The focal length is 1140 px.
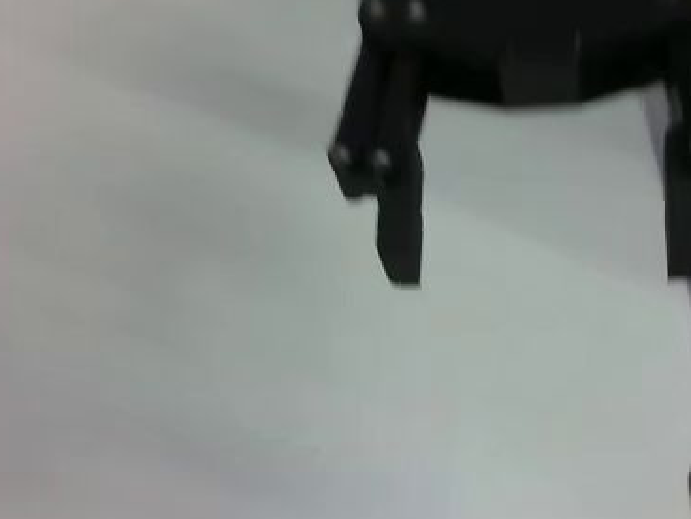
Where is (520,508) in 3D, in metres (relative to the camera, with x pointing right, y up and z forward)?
(0.068, -0.096, 0.440)

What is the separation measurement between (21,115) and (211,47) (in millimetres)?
155

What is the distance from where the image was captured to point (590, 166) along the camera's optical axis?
0.711 m

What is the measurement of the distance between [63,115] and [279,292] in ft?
0.500

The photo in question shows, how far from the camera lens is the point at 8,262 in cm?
46.4

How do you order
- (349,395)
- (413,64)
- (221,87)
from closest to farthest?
(413,64), (349,395), (221,87)

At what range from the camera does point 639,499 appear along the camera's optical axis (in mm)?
466

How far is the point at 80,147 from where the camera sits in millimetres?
549

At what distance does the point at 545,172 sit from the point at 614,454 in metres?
0.242

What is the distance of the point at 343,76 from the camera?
0.704 m

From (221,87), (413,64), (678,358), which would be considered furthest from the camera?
(221,87)

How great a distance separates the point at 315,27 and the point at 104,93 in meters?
0.194

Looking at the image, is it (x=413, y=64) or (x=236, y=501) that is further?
(x=236, y=501)

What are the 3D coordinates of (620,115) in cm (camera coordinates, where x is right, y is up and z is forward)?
(18.6, 9.7, 79.3)

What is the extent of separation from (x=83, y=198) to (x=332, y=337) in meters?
0.130

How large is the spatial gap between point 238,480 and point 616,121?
469mm

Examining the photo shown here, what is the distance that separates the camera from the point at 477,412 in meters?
0.480

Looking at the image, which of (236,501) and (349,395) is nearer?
(236,501)

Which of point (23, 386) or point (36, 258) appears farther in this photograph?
point (36, 258)

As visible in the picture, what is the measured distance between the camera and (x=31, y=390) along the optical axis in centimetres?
41.0

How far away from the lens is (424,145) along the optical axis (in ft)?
2.180

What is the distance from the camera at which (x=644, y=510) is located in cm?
46.1

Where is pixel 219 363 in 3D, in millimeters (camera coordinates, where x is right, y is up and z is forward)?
(-50, -42, 453)
